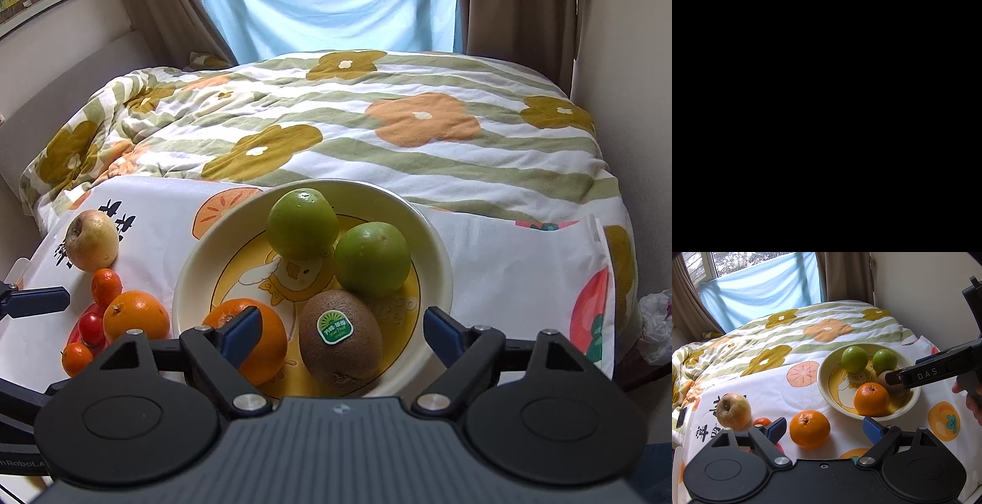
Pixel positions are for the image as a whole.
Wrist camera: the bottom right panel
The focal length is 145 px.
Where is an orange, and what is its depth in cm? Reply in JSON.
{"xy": [810, 429], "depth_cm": 18.9}
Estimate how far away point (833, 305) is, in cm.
103.0
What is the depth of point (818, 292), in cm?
129.1
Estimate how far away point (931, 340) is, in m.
0.703
